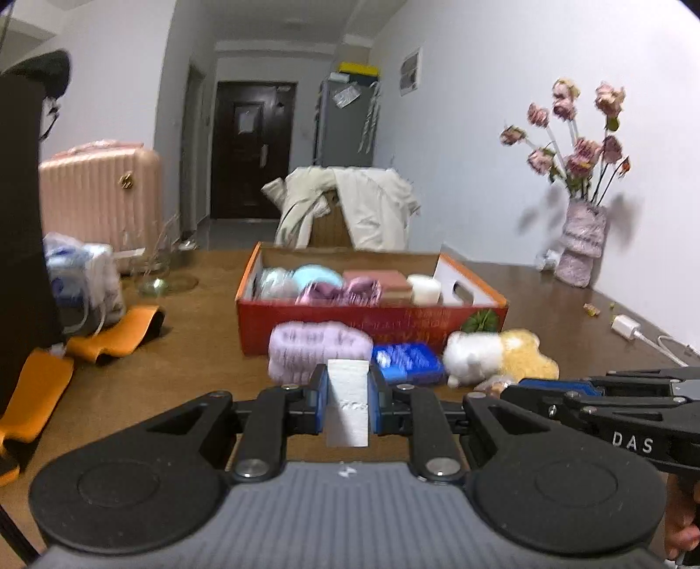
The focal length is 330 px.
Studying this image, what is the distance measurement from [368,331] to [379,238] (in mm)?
929

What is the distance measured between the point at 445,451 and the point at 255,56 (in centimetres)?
515.5

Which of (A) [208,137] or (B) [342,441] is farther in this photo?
(A) [208,137]

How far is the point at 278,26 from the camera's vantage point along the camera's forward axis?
2956 millimetres

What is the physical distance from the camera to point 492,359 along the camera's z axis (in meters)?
0.32

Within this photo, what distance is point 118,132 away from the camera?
6.541 feet

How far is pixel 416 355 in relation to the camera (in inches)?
13.52

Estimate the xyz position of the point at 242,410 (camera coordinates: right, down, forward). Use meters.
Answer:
(-0.033, 0.037, 0.095)

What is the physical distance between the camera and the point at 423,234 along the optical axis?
1988 mm

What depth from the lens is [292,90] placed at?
4034 mm

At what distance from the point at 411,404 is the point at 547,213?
3.772 feet

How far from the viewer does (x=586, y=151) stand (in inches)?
22.84

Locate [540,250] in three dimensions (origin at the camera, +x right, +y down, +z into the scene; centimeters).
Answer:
(68.4, -14.9, 101.5)

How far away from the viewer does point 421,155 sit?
198.8cm

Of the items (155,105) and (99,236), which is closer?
(99,236)

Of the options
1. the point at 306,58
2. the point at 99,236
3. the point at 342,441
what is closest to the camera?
the point at 342,441

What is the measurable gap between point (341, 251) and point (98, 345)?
40.6 centimetres

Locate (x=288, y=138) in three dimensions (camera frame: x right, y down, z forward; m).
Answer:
(-0.870, -2.238, 4.326)

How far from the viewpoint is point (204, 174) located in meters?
4.05

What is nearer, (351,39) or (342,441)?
(342,441)

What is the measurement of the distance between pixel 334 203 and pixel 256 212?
373.2 cm

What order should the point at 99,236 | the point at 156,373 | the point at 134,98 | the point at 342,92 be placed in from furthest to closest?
1. the point at 342,92
2. the point at 134,98
3. the point at 99,236
4. the point at 156,373

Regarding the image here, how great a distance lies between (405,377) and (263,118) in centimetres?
477.8
